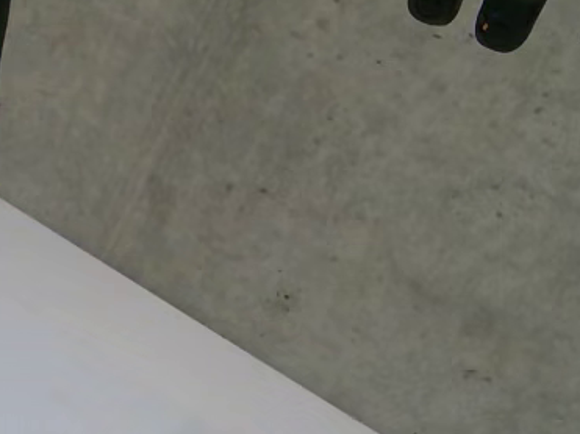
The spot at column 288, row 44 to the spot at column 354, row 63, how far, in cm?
7 centimetres.
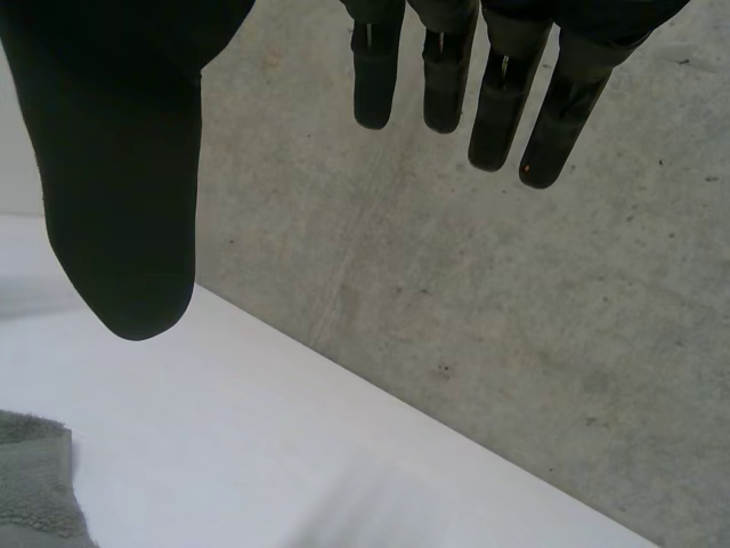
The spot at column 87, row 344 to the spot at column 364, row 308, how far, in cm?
38 centimetres.
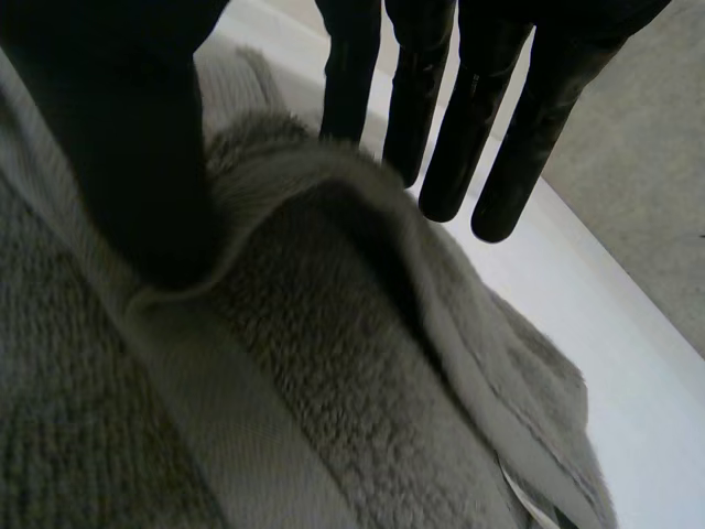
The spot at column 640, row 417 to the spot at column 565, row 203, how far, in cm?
52 centimetres.
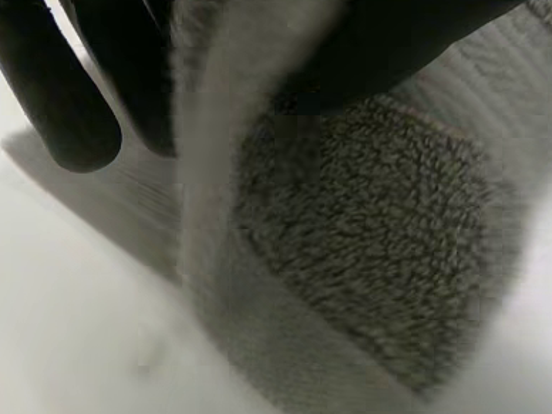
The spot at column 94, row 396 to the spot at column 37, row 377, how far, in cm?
3 centimetres.
